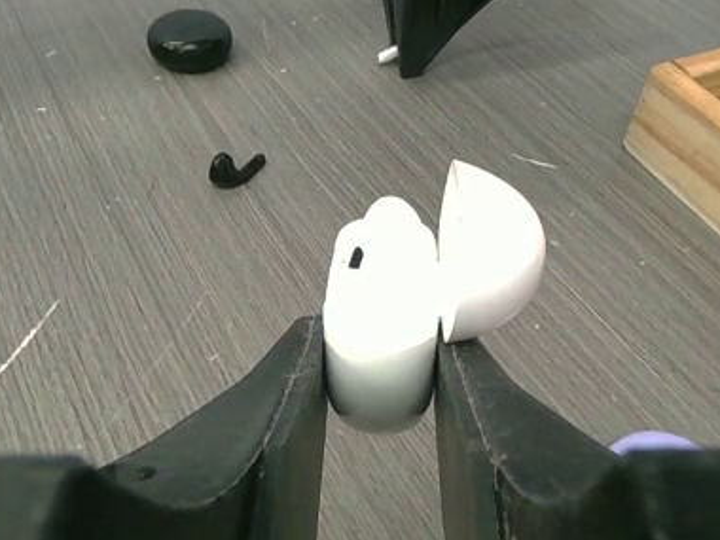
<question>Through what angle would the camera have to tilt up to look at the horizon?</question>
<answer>48 deg</answer>
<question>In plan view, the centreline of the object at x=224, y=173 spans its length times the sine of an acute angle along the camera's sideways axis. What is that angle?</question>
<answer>51 deg</answer>
